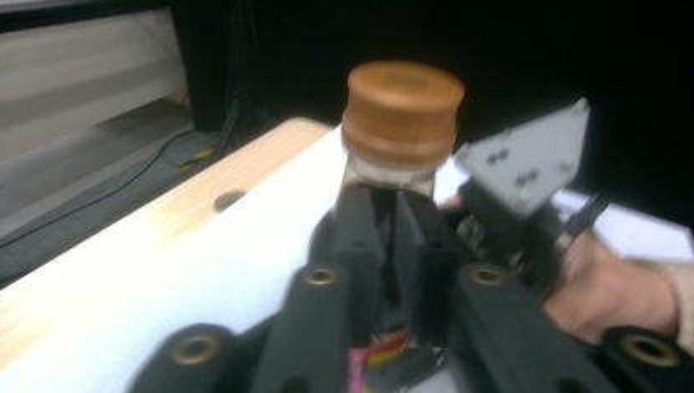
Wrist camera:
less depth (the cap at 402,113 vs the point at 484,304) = point at 484,304
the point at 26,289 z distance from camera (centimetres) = 34.1
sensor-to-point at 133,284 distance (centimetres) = 33.1
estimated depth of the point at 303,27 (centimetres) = 107.9
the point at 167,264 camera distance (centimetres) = 35.3
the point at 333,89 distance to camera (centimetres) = 112.7
